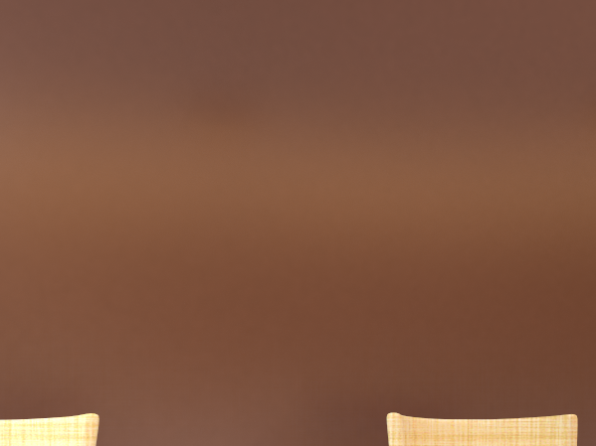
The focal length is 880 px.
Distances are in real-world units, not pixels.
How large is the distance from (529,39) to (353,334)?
1648 millimetres

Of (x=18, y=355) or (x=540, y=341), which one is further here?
(x=540, y=341)

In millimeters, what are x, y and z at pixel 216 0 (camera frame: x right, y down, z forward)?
(-366, -1004, 4057)

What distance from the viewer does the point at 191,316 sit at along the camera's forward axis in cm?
383

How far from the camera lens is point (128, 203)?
3843 millimetres

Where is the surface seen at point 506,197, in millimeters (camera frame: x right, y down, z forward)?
(977, -121, 4086)

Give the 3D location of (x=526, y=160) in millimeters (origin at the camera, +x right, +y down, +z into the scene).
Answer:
(1077, -295, 4117)

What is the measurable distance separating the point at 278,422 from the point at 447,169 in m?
1.39

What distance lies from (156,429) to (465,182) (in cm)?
178

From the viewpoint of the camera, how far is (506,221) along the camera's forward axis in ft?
13.4

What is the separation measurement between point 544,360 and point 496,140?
105 cm

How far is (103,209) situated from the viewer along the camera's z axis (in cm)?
382

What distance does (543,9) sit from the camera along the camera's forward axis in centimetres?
423

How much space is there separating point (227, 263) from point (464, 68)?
1454 millimetres

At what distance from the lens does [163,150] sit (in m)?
3.91

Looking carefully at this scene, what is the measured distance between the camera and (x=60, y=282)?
3728 mm

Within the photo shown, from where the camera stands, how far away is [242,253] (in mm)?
3914

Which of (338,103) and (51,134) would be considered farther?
(338,103)

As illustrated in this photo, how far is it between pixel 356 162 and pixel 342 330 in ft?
2.53

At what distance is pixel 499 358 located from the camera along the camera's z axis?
13.0 ft

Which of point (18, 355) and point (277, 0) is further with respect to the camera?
point (277, 0)
